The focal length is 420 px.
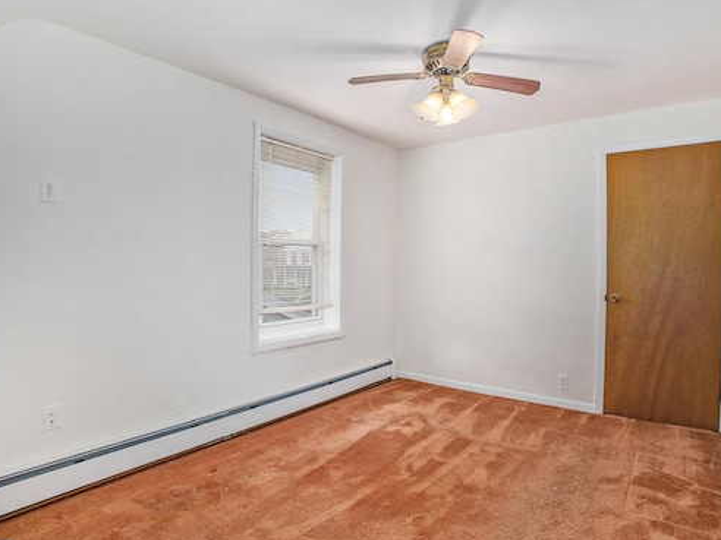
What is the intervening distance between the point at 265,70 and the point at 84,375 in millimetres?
1993

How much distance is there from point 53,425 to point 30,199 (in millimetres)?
1112

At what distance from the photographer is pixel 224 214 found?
2899mm

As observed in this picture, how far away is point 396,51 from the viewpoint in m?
2.28

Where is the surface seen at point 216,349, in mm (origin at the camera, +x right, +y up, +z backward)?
(-947, -521, -2868)

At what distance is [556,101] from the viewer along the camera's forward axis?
2.94m

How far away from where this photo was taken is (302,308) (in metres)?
3.58

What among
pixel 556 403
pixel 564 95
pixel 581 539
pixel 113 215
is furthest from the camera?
pixel 556 403

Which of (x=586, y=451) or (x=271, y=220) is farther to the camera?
(x=271, y=220)

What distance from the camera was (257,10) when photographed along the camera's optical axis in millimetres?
1954

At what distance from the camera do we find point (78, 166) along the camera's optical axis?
7.40ft

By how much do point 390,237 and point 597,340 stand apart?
2.11 meters

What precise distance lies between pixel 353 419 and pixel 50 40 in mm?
2917

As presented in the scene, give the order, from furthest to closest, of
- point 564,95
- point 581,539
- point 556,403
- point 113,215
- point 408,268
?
point 408,268 → point 556,403 → point 564,95 → point 113,215 → point 581,539

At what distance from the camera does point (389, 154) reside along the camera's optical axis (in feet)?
14.1

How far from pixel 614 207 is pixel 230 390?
317 cm

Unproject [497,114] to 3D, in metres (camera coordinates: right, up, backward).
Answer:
(1.08, 1.22, -3.24)

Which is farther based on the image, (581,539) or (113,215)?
(113,215)

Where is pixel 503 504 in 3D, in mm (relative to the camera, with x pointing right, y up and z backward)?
(708, -1154, -2082)

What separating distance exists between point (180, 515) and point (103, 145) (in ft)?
6.29

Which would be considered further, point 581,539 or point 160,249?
point 160,249

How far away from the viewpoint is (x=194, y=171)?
272cm

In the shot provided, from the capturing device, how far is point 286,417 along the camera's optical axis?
10.7 ft
